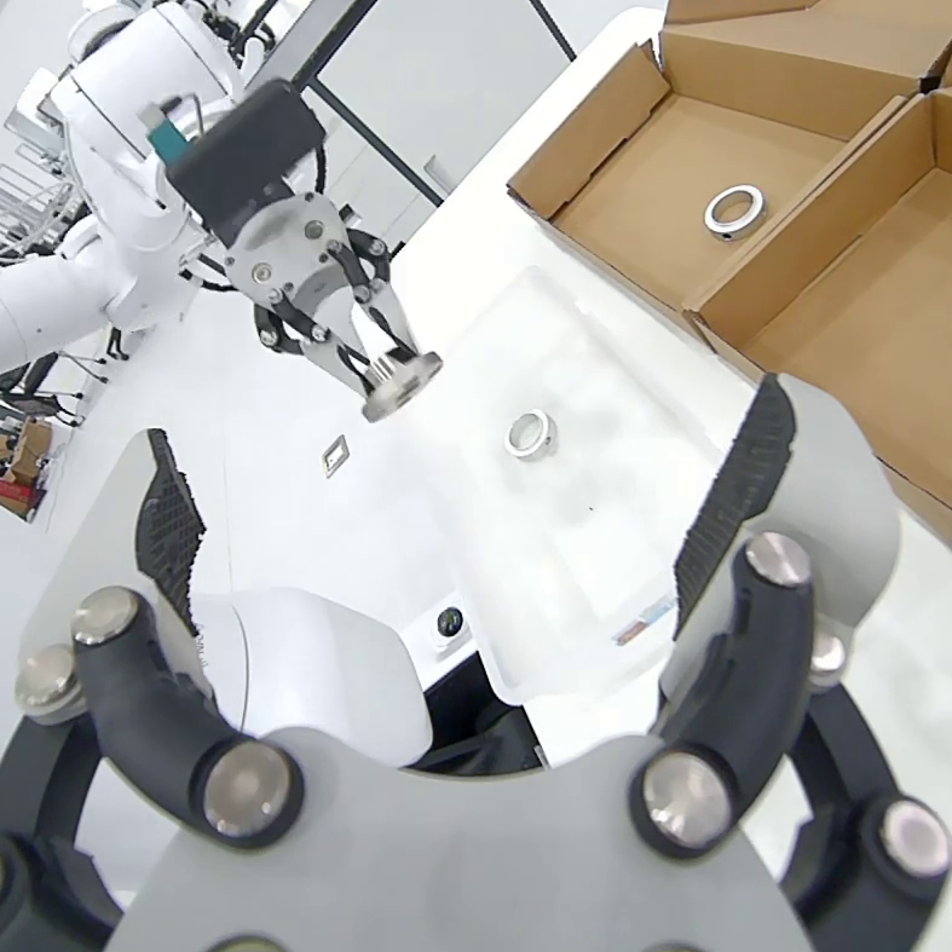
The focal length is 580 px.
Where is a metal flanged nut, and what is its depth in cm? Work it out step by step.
Pixel: (726, 230)
Edge pixels: (709, 229), (759, 191)
Apparent size = √((759 − 709)² + (229 − 191)²) = 63 px
Real size ≈ 5.4 cm
Distance from the camera = focal length × real size / apparent size = 580 × 5.4 / 63 = 49.7 cm
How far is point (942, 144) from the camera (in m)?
0.383
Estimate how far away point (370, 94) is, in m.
0.969
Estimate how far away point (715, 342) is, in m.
0.417
